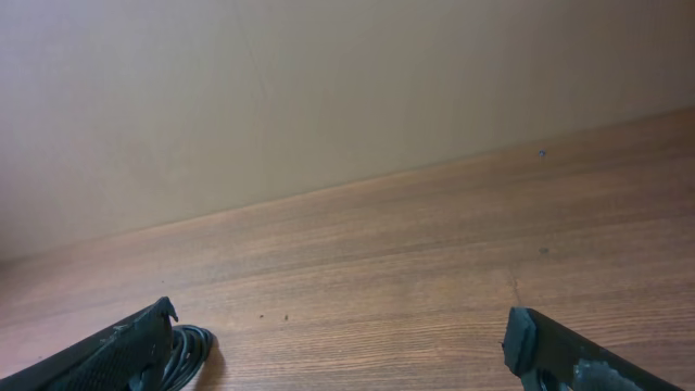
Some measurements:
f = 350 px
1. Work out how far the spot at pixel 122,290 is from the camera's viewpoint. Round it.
Seen from the camera, the spot at pixel 122,290 lies at a depth of 54 centimetres.
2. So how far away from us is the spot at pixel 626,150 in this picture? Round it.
From where the picture was taken, the spot at pixel 626,150 is about 47 centimetres away.
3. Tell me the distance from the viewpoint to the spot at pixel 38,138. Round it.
The depth of the spot at pixel 38,138 is 68 centimetres.
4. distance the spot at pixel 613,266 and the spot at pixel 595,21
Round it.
The spot at pixel 595,21 lies at a distance from the spot at pixel 613,266 of about 37 centimetres.
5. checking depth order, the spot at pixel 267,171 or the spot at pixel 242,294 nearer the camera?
Between the spot at pixel 267,171 and the spot at pixel 242,294, the lens is nearest to the spot at pixel 242,294.
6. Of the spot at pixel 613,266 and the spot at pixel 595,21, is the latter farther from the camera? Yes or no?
yes
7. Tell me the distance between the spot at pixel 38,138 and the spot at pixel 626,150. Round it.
The spot at pixel 38,138 and the spot at pixel 626,150 sit about 100 centimetres from each other.
